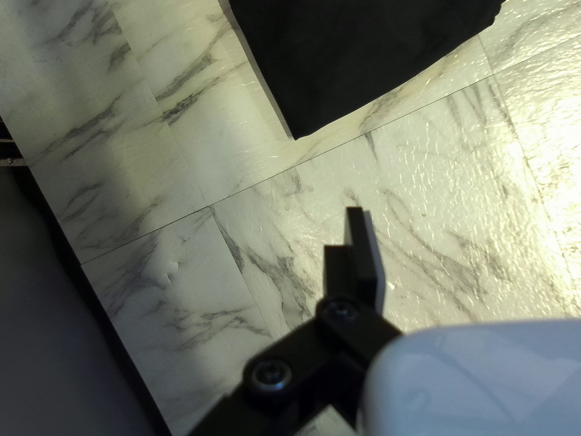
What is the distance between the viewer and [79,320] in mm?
485

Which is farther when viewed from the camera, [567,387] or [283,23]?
[283,23]

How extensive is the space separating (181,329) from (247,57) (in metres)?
0.29

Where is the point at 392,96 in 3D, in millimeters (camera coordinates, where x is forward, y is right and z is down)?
(431, 99, -117)

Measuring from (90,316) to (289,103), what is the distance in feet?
1.02

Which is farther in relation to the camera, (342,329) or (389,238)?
(389,238)

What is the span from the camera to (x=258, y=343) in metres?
0.48

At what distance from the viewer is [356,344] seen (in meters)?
0.10

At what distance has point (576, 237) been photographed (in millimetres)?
429

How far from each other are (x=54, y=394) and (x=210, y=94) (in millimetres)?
321

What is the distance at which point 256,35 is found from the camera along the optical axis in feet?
1.38

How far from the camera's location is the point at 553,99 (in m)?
0.41

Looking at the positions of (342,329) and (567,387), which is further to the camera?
(342,329)

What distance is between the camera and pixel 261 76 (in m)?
0.44

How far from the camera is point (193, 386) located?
48.9 centimetres

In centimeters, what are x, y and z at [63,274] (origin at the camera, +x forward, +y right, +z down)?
(49.3, -24.4, 6.1)

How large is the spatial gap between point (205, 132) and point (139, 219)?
0.12 metres

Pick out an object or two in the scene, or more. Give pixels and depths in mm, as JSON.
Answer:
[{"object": "shirt", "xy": [355, 55], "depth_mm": 403}]
